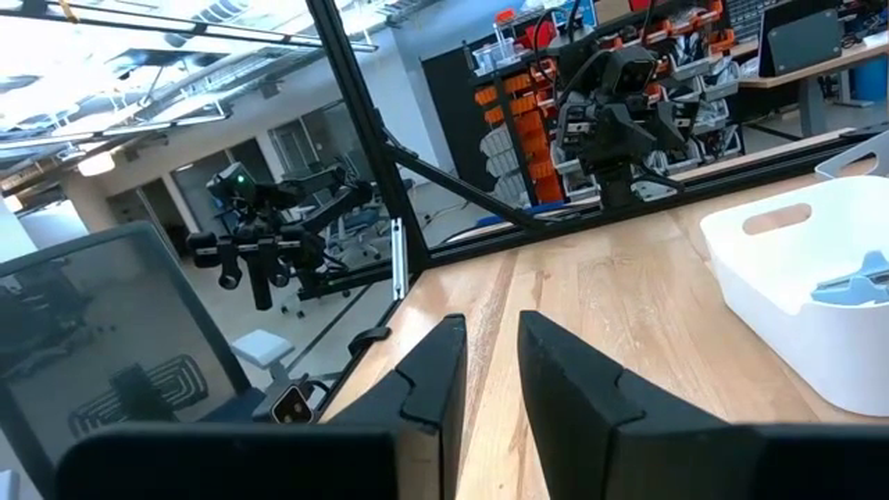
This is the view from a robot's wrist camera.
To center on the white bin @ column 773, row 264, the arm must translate right.
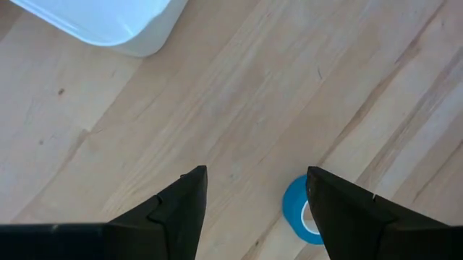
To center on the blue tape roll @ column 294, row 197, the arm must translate right.
